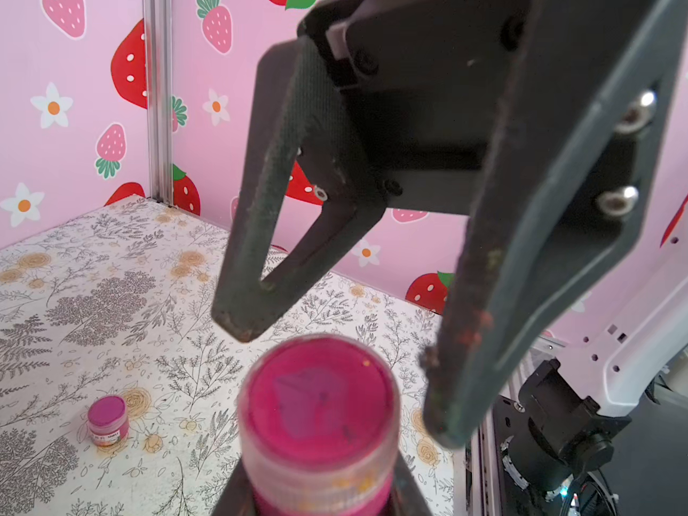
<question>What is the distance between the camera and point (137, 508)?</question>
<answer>Approximately 31.1 cm.</answer>
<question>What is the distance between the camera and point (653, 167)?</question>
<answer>Approximately 7.4 cm.</answer>
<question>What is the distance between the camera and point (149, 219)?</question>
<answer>Approximately 67.6 cm.</answer>
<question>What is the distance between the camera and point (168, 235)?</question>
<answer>Approximately 64.8 cm.</answer>
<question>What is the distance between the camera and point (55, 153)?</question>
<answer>Approximately 55.1 cm.</answer>
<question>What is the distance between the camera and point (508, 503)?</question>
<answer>Approximately 39.3 cm.</answer>
